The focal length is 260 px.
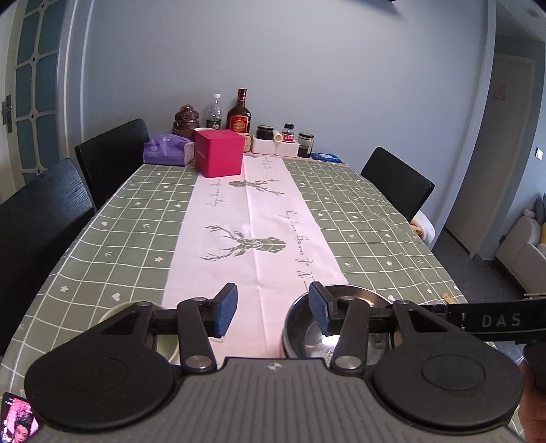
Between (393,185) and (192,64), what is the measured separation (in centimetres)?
88.7

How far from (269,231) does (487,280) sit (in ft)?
7.59

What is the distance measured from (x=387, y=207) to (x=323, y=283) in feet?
1.39

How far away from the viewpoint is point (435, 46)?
32.68 inches

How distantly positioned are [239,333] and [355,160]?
1046 mm

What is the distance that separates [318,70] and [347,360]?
1.10m

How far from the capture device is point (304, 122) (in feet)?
3.34

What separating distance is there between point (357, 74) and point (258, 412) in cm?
118.6

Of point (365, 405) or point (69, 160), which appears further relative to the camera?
point (69, 160)

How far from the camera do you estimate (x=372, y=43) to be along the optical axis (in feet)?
2.76

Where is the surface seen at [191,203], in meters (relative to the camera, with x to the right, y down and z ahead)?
(-0.190, -0.056, 0.565)

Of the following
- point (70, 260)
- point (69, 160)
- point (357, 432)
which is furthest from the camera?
point (69, 160)

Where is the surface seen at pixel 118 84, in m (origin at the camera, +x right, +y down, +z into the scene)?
(-0.661, -0.612, 0.809)

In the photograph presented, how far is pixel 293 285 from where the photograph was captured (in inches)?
15.44

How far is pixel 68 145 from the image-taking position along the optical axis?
894 millimetres

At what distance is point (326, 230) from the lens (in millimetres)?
553

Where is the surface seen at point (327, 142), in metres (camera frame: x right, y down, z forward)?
(0.239, -0.381, 1.079)

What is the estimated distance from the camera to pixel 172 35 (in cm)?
74.5

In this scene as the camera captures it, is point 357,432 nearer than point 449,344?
Yes

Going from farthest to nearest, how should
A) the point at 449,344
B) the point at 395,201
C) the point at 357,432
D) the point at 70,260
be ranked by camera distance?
the point at 395,201
the point at 70,260
the point at 449,344
the point at 357,432

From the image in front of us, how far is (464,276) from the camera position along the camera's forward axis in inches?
66.07

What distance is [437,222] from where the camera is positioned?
139.0cm

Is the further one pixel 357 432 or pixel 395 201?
pixel 395 201
